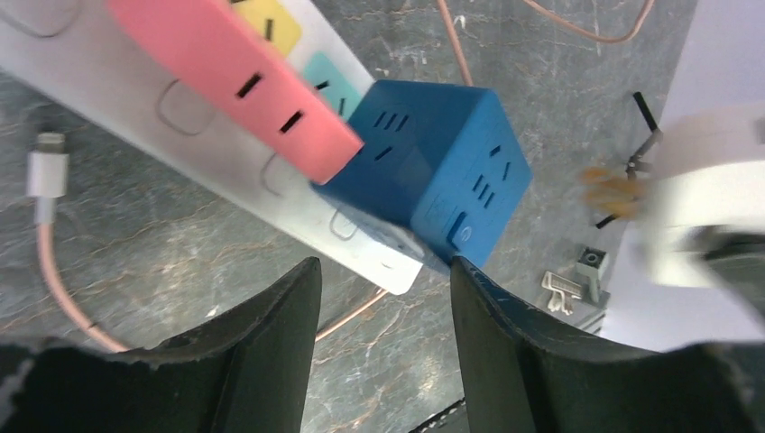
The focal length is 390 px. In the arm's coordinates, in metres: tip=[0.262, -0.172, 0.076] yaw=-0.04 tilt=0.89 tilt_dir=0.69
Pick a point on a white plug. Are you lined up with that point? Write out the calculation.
White plug: pixel (713, 199)
Where the gripper would land, going straight down: (323, 237)
Offset right in the picture ~ 0.023 m
Offset up in the picture ~ 0.041 m
Picture right, in the arm's axes = (cos(yaw), sin(yaw)) = (cos(-0.04), sin(-0.04)) = (0.999, -0.040)
Picture up, in the arm's axes = (-sin(yaw), cos(yaw)) = (0.040, 0.999)
Move = offset right * picture right + offset up * picture up = 0.023 * (0.999, -0.040) + 0.041 * (0.040, 0.999) = (0.025, 0.040) m
New position = tip + move = (0.262, -0.172) + (0.025, 0.040) = (0.287, -0.132) m
Distance to move = sqrt(0.025**2 + 0.040**2) = 0.047 m
Lined up (within 0.02 m)? 0.047 >= 0.02, so no
